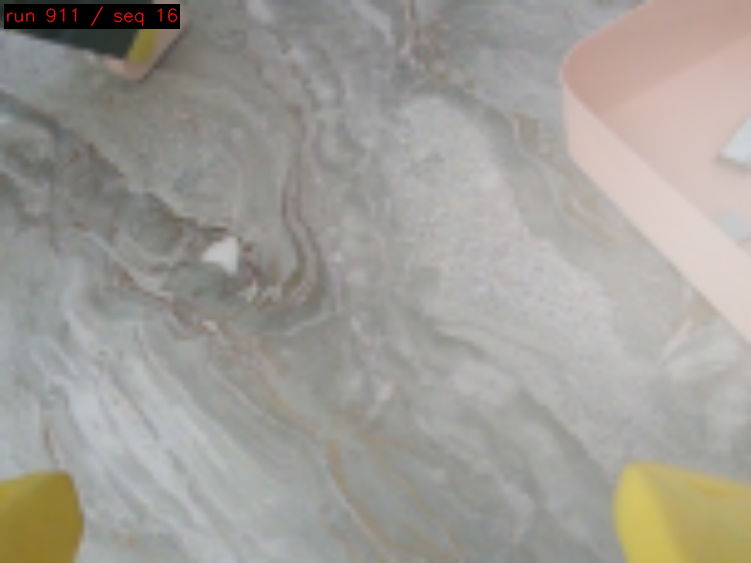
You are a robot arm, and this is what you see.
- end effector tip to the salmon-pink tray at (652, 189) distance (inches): 6
